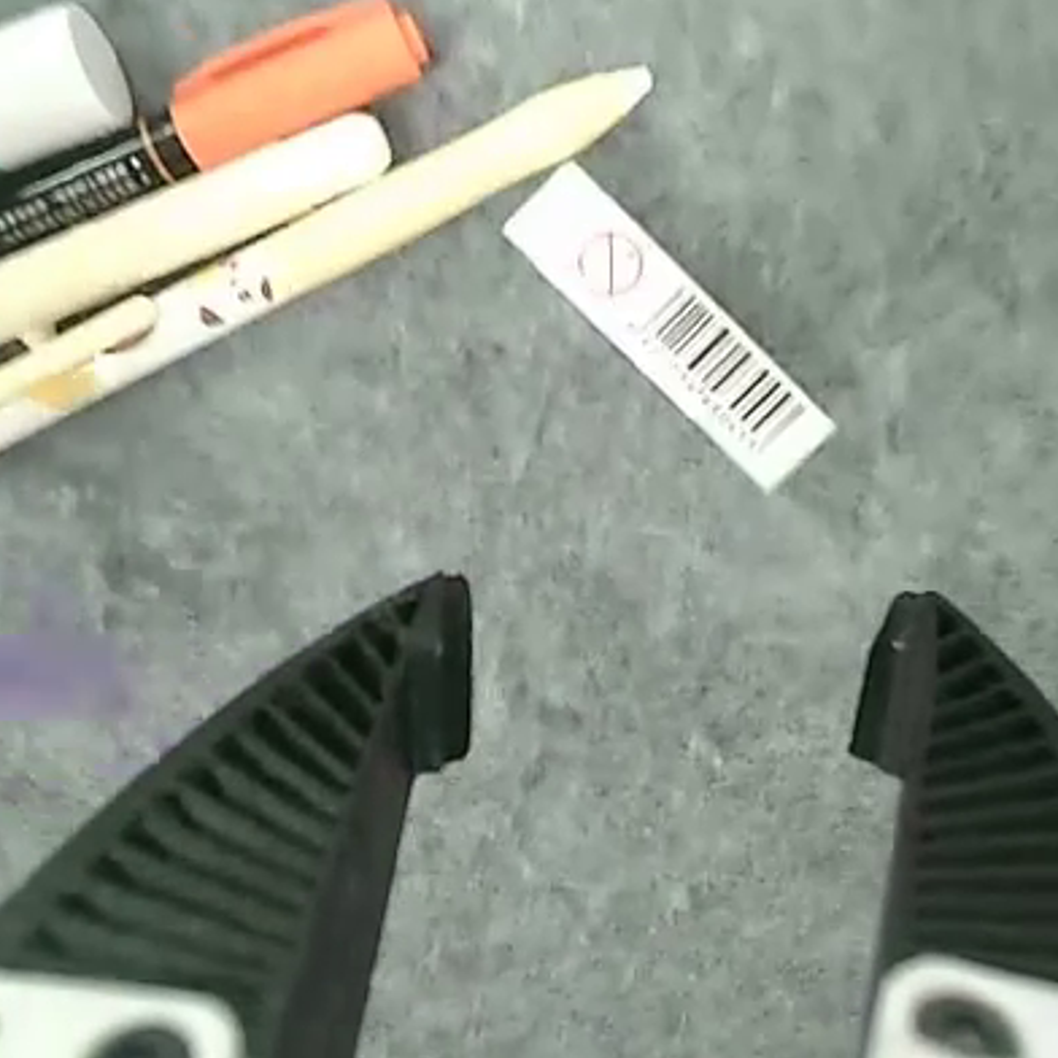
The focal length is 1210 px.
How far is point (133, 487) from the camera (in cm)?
20.5
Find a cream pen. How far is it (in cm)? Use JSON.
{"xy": [333, 217], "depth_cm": 18.9}
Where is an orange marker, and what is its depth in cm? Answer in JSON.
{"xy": [238, 82], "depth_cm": 18.6}
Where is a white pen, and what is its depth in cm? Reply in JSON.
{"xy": [93, 257], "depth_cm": 18.9}
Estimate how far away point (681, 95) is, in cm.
19.4
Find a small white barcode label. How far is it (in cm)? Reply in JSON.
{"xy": [670, 325], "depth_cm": 18.5}
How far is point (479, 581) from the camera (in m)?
0.206
